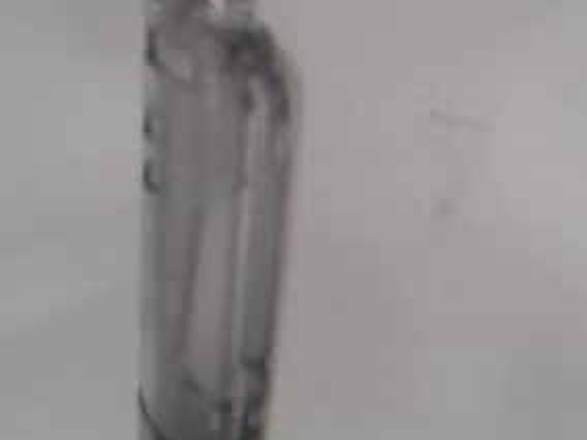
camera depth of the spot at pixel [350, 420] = 22.3 cm
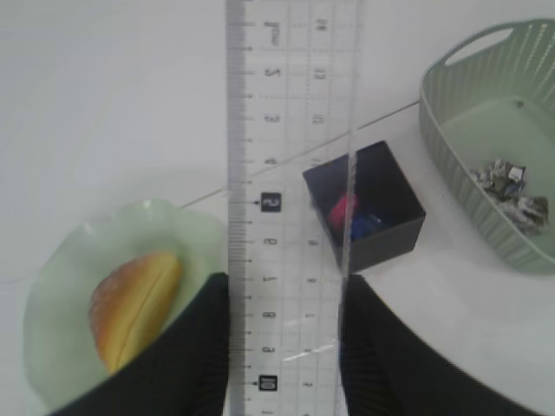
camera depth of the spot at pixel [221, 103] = 51.4 cm
